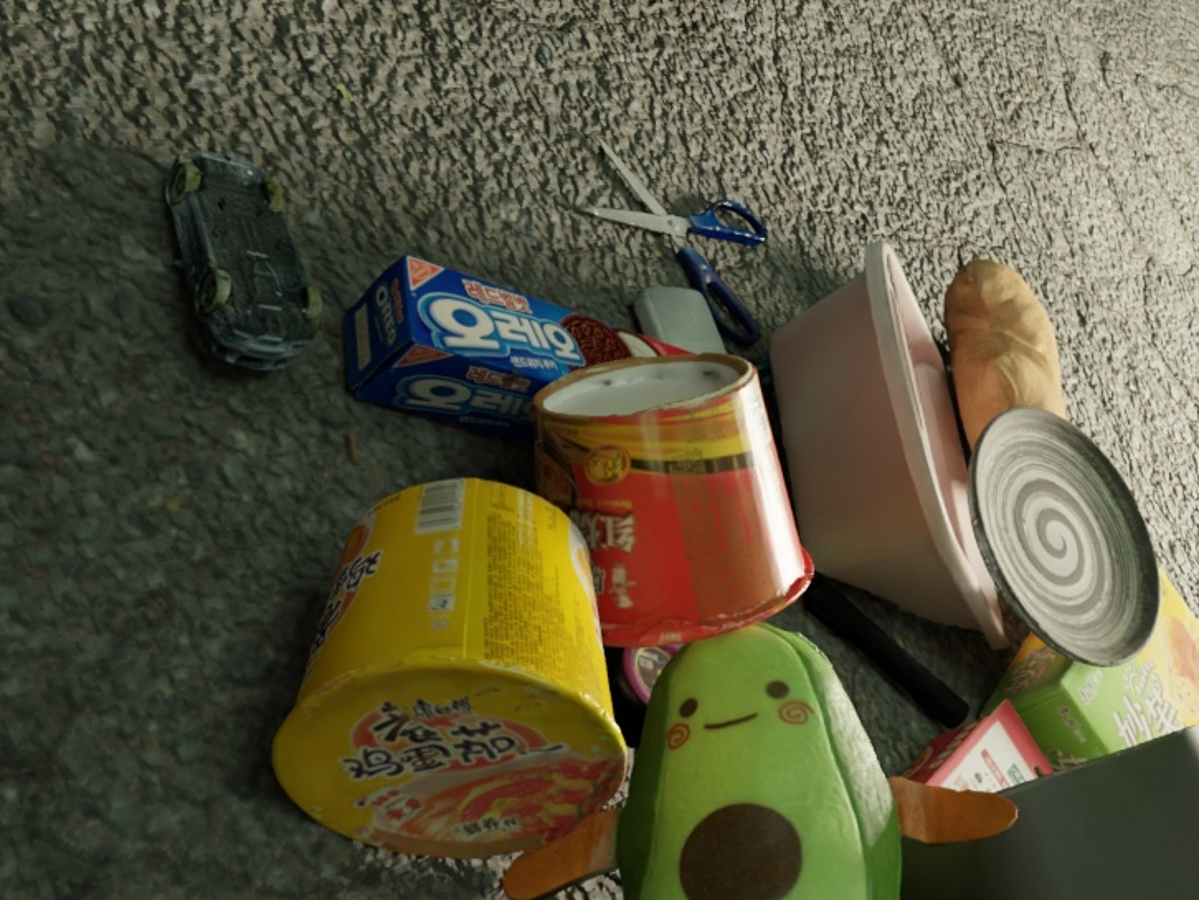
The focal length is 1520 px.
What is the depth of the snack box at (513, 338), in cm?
79.9
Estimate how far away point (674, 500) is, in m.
0.679
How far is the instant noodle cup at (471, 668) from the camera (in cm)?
63.3
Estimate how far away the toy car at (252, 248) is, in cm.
71.2
